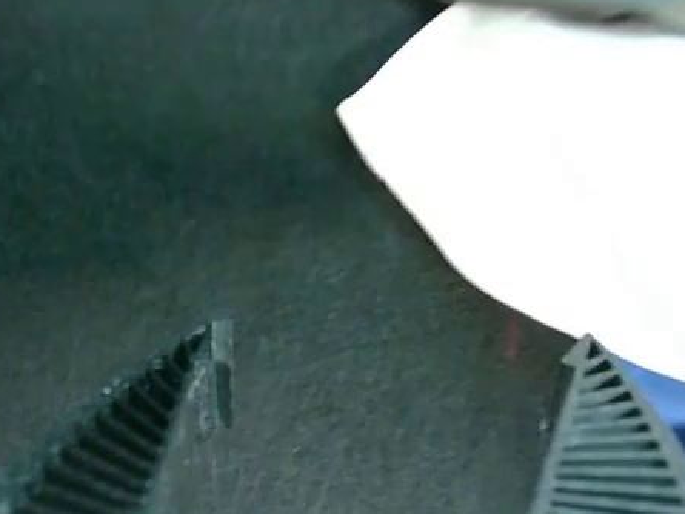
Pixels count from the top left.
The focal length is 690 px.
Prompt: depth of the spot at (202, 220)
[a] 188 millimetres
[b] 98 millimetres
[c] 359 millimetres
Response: a

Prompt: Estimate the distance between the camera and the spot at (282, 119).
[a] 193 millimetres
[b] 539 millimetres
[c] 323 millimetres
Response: a

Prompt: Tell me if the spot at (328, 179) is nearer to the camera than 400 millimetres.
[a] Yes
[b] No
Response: a

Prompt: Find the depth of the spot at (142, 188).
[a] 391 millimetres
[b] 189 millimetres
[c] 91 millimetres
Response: b

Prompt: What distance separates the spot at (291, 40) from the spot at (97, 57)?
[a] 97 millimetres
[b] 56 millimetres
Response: b

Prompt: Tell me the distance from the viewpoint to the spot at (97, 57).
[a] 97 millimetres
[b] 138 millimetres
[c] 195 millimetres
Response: c

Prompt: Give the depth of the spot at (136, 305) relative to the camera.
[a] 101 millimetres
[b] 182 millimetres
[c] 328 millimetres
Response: b

